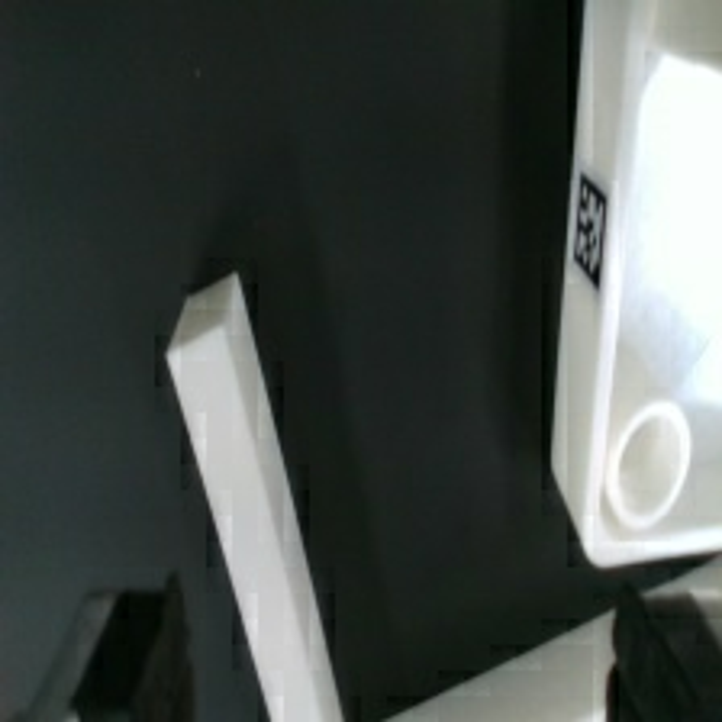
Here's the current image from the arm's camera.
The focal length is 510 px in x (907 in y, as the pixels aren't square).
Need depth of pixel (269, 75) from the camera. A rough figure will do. Approximately 18 centimetres.
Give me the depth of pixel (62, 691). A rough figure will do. Approximately 7 centimetres.
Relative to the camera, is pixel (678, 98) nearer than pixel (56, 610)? Yes.
